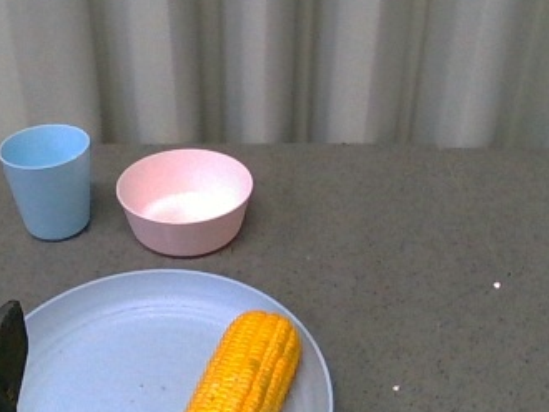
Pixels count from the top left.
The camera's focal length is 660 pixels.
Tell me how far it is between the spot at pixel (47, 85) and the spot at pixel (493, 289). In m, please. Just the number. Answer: 0.479
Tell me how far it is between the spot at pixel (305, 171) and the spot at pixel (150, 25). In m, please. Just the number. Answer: 0.219
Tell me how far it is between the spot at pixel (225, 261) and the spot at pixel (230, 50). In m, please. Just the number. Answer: 0.265
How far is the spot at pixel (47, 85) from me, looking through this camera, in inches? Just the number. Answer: 26.9
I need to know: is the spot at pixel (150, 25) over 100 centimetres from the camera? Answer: Nope
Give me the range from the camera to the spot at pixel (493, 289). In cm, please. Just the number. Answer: 53.7
